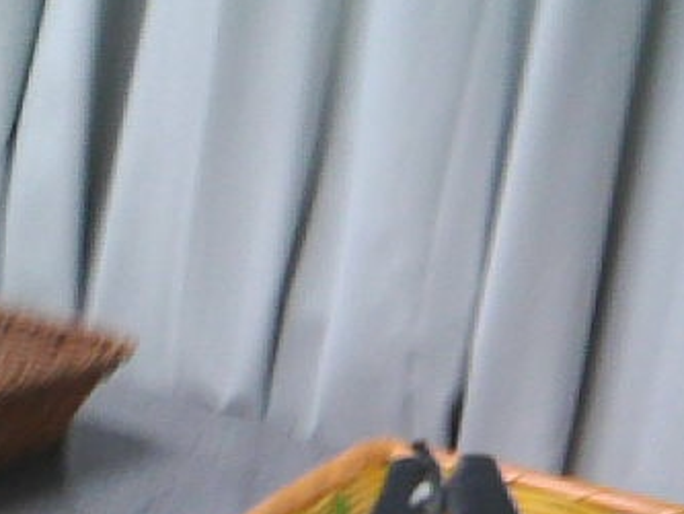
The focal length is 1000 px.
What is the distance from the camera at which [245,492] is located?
0.629 meters

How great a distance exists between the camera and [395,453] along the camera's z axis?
1.772ft

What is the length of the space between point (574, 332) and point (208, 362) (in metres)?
0.296

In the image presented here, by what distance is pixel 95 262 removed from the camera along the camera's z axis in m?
0.860

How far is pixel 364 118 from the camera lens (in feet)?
2.316

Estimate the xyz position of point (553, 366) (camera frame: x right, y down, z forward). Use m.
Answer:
(0.144, 0.075, 0.673)

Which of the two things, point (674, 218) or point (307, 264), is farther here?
point (307, 264)

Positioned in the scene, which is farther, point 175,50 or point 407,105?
point 175,50

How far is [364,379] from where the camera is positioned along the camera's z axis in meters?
0.725

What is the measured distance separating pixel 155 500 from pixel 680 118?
405 millimetres

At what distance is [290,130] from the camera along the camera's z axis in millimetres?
766

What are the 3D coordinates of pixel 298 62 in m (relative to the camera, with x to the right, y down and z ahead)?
(-0.032, -0.145, 0.759)

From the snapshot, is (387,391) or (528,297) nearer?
(528,297)

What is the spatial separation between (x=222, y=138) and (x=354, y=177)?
12.0 cm

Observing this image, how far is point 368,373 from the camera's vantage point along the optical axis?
0.721m

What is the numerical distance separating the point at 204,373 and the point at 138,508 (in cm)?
23.2

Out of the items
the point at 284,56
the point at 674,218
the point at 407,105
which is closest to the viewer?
the point at 674,218

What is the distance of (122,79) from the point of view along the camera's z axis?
842 mm

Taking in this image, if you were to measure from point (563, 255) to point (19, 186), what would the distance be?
465 millimetres

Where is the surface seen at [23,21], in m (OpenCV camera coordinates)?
(-0.262, -0.195, 0.869)

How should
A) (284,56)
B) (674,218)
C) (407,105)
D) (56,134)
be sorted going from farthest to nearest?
(56,134) → (284,56) → (407,105) → (674,218)

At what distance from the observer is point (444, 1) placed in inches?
26.69

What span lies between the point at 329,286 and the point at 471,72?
0.658 feet
